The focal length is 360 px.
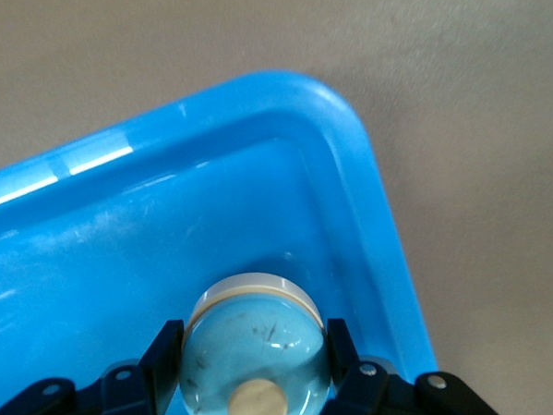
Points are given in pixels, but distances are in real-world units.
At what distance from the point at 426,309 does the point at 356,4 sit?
143 millimetres

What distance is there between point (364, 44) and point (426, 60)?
28 mm

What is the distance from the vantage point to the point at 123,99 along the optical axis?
0.531 feet

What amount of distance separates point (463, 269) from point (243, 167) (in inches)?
4.51

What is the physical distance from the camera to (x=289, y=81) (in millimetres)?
126

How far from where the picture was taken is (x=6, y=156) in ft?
0.558

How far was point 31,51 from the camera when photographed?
6.29 inches

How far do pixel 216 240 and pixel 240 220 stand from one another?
0.050ft

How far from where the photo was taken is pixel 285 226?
164 mm

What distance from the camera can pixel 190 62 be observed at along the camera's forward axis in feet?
0.515

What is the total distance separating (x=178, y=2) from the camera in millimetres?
152

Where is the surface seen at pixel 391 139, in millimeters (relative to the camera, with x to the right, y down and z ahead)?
(52, -31, 159)

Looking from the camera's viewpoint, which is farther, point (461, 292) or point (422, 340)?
point (461, 292)

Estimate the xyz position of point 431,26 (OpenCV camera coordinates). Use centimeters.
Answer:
(6.6, -7.7, 14.9)

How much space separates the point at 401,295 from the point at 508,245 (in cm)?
6.6

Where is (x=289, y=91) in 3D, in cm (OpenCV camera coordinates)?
(0.5, -4.1, 12.7)

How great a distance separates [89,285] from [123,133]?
3.43 inches

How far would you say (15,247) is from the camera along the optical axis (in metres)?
0.170

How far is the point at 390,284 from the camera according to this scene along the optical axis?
14.1cm
